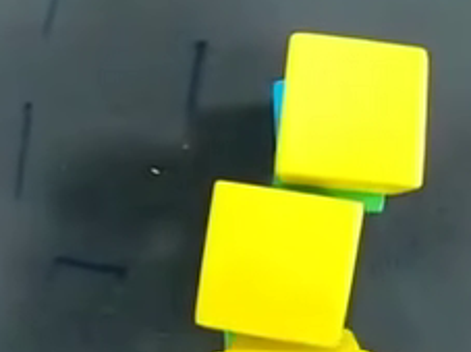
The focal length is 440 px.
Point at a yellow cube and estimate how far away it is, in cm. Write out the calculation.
Position in the image: (355, 92)
Edge pixels: (283, 106), (424, 122)
Size in pixels = √((424 - 283)² + (122 - 106)²) = 142 px
Actual size ≈ 2.9 cm
Depth = focal length × actual size / size in pixels = 440 × 2.9 / 142 = 9.0 cm
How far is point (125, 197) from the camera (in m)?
0.178
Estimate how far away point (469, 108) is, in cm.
17.5
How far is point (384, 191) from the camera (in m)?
0.090
